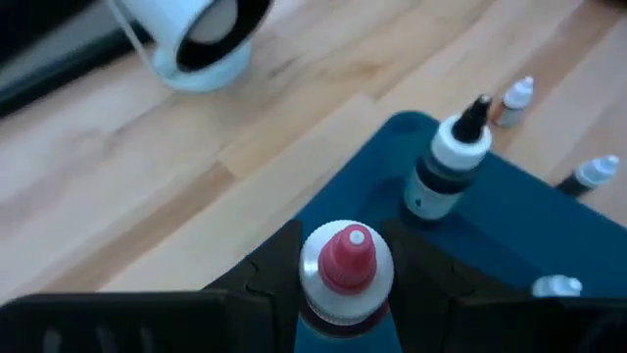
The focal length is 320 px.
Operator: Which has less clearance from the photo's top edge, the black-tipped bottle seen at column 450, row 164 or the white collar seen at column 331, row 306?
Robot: the black-tipped bottle
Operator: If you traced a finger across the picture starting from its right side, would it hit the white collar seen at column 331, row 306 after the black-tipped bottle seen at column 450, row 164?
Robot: yes
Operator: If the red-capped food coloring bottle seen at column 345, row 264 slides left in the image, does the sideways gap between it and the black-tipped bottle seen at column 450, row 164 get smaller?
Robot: no
